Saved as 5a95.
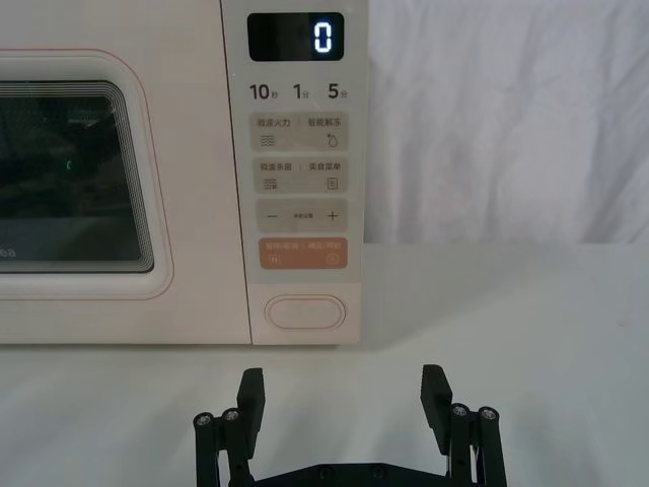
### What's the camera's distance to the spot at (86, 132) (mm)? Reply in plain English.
It's about 243 mm away.

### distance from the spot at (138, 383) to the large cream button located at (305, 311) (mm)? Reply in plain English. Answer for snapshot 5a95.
I'd say 128 mm.

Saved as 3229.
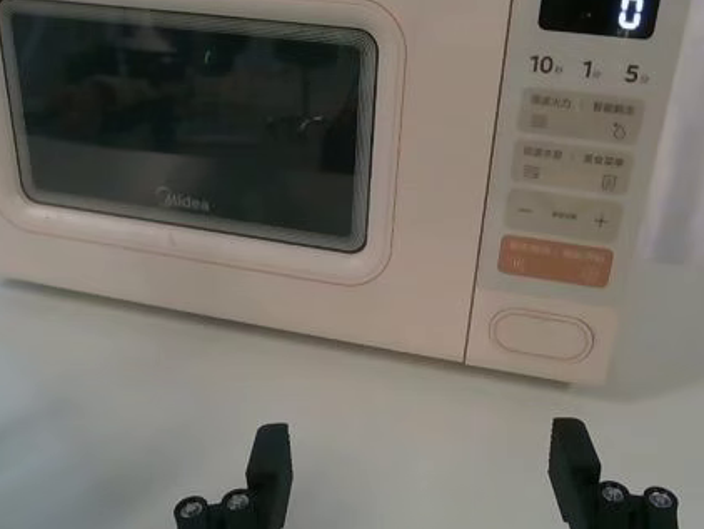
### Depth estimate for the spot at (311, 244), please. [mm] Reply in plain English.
389 mm.

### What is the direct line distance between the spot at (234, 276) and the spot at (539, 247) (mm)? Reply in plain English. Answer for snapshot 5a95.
Looks like 399 mm.

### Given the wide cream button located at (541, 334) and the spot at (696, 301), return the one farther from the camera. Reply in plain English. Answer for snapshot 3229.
The spot at (696, 301) is further away.

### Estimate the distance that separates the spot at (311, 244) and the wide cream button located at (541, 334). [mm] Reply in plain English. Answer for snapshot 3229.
They're about 141 mm apart.

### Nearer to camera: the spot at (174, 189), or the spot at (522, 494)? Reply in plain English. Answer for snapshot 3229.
The nearer one is the spot at (522, 494).

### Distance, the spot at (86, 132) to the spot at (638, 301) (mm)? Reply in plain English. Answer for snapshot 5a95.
483 mm

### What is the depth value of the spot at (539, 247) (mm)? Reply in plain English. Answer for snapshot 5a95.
Somewhere near 496 mm.

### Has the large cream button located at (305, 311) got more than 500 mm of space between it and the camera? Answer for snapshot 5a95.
No

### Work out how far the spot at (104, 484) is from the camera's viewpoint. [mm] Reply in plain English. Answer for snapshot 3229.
The depth is 315 mm.

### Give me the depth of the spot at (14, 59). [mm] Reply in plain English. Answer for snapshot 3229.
About 383 mm from the camera.

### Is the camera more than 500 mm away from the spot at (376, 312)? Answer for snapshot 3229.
No

